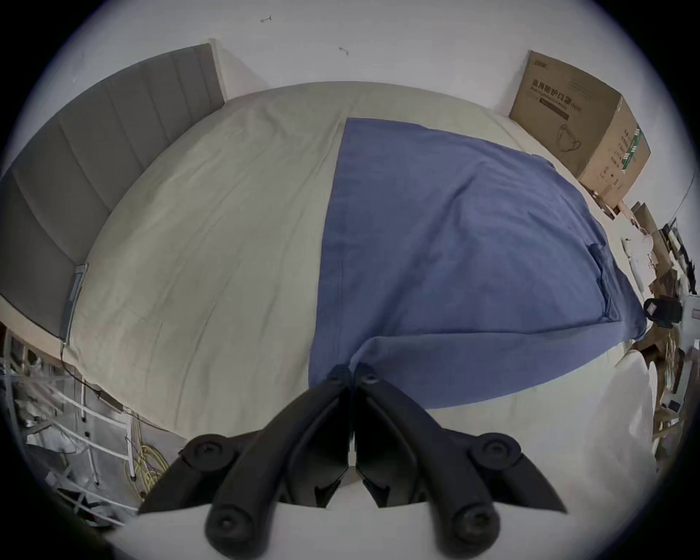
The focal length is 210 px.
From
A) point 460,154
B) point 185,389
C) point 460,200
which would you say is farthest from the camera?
point 460,154

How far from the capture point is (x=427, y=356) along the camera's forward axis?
0.494 feet

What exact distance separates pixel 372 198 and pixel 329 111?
350 mm

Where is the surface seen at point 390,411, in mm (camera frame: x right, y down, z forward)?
(15, 49, 67)

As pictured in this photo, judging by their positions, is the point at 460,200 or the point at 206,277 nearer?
the point at 206,277

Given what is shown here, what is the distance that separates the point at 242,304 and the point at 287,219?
3.86 inches

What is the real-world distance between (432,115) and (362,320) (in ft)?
1.859

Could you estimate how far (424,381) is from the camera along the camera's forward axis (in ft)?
0.473

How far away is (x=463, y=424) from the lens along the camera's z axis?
0.130 m

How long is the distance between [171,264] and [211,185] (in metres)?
0.141

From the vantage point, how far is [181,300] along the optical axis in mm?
160

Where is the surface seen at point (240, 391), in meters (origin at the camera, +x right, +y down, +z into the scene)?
(-0.083, 0.084, 0.130)

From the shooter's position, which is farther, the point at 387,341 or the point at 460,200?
the point at 460,200

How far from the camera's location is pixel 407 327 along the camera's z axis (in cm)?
16.2

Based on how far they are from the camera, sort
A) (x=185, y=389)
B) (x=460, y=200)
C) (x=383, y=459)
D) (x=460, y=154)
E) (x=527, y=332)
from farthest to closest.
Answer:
(x=460, y=154) → (x=460, y=200) → (x=527, y=332) → (x=185, y=389) → (x=383, y=459)

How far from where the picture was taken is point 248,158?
27.3 cm

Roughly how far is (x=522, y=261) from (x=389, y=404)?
233 millimetres

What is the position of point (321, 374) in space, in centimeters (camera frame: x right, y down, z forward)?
(-2.1, 6.8, 13.9)

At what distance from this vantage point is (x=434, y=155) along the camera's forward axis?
280mm

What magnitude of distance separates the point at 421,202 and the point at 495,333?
162mm

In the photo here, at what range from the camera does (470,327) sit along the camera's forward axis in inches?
6.41

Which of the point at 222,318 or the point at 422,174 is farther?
the point at 422,174

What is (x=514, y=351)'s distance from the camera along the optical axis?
0.151 metres
